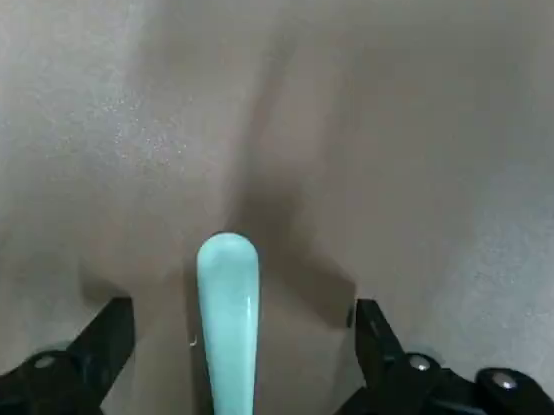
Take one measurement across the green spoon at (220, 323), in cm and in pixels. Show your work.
Real size ≈ 2.1 cm
Endpoints: (201, 323), (258, 323)
Size in pixels = 258 - 201 = 57 px
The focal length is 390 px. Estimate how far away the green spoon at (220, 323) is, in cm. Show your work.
Distance = focal length × real size / size in pixels = 390 × 2.1 / 57 = 14.4 cm
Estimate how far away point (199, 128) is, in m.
0.129
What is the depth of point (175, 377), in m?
0.148
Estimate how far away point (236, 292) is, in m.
0.137
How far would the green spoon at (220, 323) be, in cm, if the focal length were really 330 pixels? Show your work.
Distance = focal length × real size / size in pixels = 330 × 2.1 / 57 = 12.2 cm
